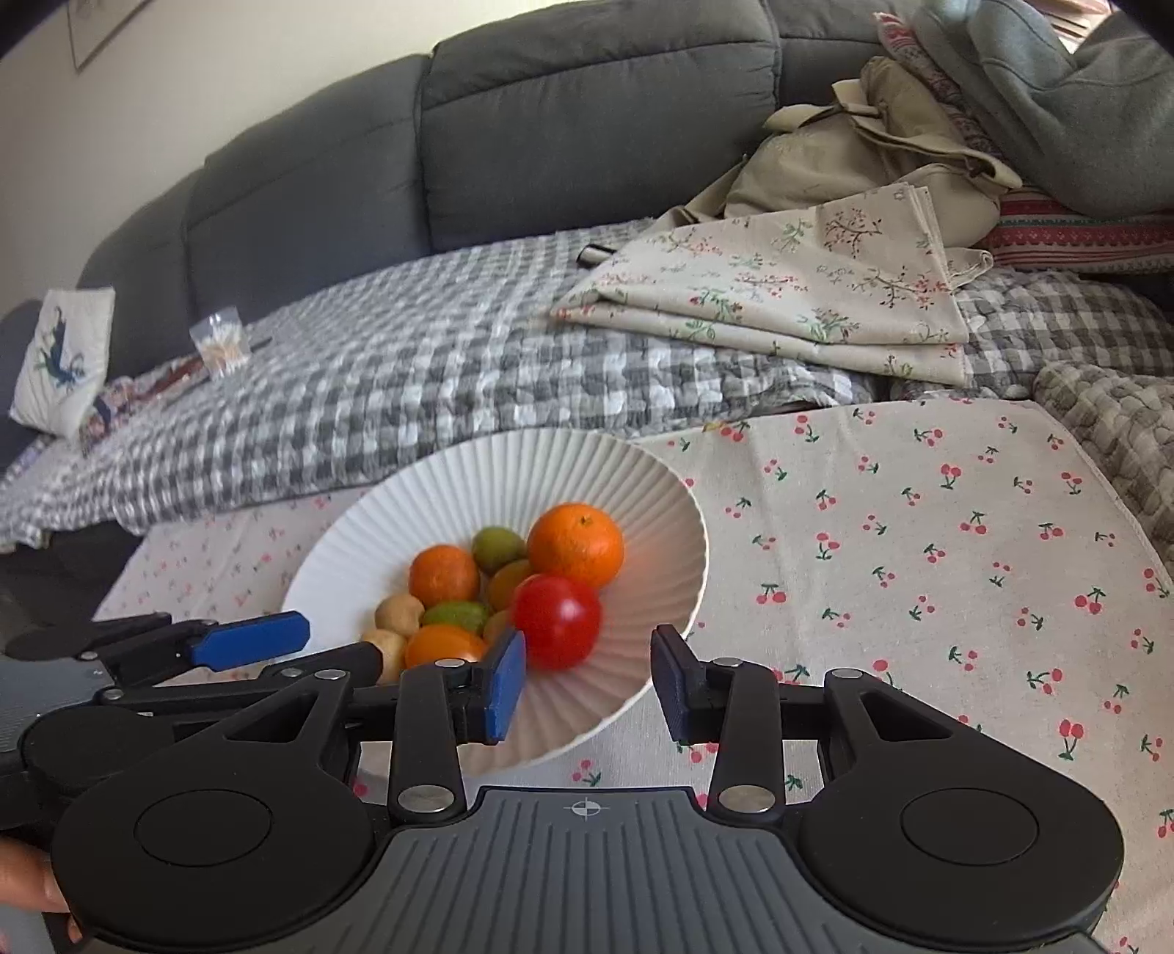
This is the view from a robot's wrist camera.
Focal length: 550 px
In terms of distance from the viewer, the red tomato @ (556, 614) is, compared with the white ribbed plate @ (507, 478), closer.
For the red tomato @ (556, 614) to end up where the largest orange @ (577, 541) is, the camera-frame move is 0.7cm to the right, 2.7cm up and 2.4cm forward.
